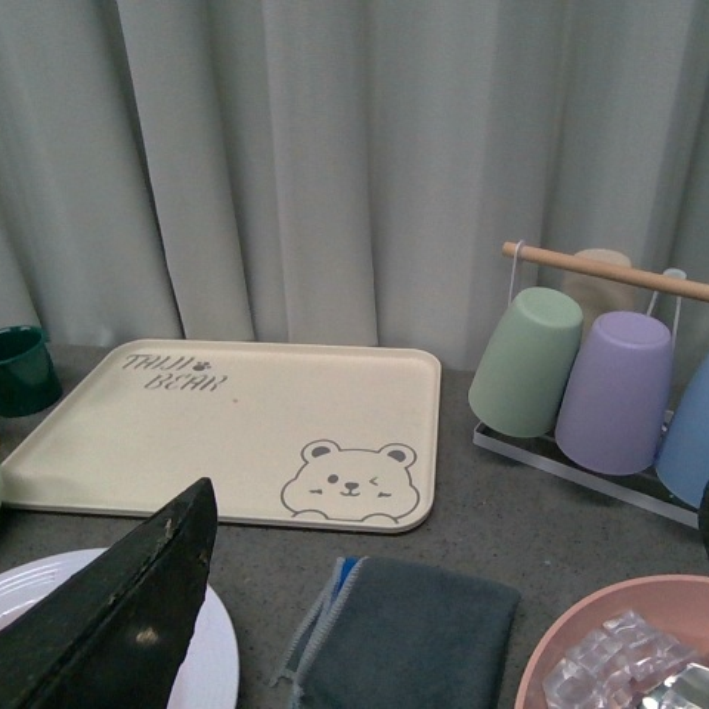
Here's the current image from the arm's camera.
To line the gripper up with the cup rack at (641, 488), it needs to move 7.6 in right.
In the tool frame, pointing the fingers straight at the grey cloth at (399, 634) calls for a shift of 0.3 in left and 10.3 in down.
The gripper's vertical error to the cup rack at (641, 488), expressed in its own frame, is 10.4 in down.
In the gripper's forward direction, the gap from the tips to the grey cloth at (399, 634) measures 6.2 in.
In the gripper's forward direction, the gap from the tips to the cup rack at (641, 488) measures 11.5 in.
